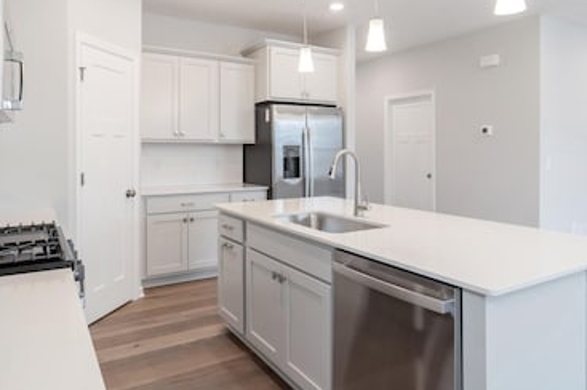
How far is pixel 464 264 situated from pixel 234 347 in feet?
5.98

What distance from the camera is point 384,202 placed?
651 cm

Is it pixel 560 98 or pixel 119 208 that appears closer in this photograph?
pixel 119 208

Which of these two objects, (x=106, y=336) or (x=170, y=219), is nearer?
(x=106, y=336)

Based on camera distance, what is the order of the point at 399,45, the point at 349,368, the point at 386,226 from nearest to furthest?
the point at 349,368 < the point at 386,226 < the point at 399,45

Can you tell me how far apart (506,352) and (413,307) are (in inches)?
11.5

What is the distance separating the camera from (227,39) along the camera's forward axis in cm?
480

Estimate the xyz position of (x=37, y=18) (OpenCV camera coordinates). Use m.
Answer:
(-1.68, -1.16, 2.66)

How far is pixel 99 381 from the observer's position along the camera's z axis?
762 mm

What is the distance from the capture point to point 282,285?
2.32m

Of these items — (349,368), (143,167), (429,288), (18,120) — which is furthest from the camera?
(143,167)

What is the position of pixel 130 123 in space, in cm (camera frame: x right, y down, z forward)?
(-135, -60, 347)

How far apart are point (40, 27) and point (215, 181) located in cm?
248

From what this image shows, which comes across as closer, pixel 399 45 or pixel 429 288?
pixel 429 288

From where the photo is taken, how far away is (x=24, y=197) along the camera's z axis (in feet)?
9.01

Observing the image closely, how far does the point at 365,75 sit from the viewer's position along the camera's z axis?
263 inches

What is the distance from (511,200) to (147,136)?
3926 millimetres

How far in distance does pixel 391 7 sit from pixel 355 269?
336 cm

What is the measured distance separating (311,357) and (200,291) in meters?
2.03

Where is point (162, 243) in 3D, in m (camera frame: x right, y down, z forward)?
(-1.21, 0.43, 3.97)

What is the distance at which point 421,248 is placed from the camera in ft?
5.70

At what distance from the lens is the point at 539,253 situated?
1.67 m

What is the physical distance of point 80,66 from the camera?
2.90 m
